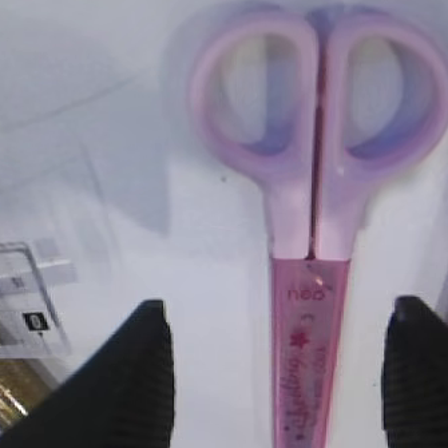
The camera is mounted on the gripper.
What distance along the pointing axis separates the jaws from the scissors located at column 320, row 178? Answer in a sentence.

The axial distance from the jaws to the scissors located at column 320, row 178 is 26 mm.

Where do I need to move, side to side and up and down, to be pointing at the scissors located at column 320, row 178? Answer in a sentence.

For a straight-on approach to the scissors located at column 320, row 178, shift the end effector 10 mm right and 16 mm up.

